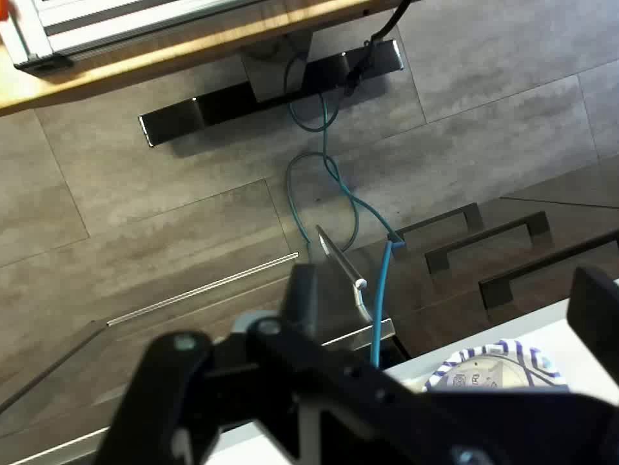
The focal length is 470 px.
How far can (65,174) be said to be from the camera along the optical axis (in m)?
1.20

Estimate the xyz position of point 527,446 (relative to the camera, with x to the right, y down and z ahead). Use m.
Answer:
(0.038, 0.037, 0.079)

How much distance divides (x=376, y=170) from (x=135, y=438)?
117.4 centimetres

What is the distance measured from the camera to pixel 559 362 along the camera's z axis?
0.43 meters

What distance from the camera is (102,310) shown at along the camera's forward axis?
1.24 metres

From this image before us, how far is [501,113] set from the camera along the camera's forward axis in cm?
121.8

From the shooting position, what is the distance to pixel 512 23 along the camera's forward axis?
3.916 feet

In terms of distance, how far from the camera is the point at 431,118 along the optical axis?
47.72 inches

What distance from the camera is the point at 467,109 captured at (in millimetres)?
1213

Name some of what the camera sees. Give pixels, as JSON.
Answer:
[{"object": "blue cable", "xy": [379, 303]}]

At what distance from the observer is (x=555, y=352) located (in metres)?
0.42

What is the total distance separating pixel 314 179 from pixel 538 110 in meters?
0.63

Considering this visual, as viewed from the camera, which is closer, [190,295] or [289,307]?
[289,307]

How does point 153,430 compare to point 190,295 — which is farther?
point 190,295

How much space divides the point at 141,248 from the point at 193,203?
0.17 meters

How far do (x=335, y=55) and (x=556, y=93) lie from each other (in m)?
0.61

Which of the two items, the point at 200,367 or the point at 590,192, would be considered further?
the point at 590,192

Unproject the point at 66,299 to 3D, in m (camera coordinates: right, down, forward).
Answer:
(-0.598, 0.167, 1.231)
